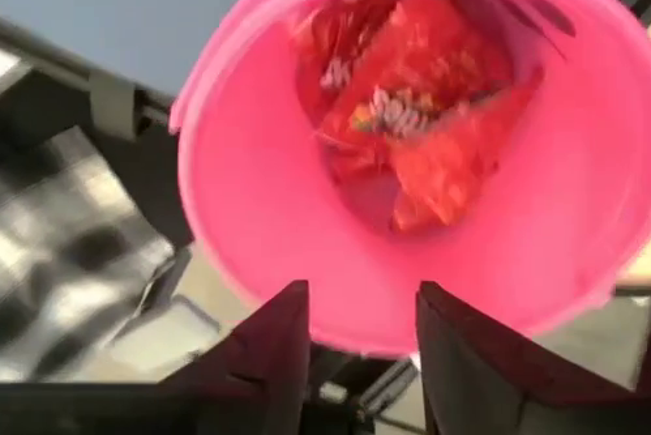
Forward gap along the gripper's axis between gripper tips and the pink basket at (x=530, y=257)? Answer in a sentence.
The fingertips would come level with the pink basket at (x=530, y=257) after a forward move of 43 millimeters.

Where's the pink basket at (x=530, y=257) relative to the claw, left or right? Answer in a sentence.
Relative to the gripper, the pink basket at (x=530, y=257) is on the right.

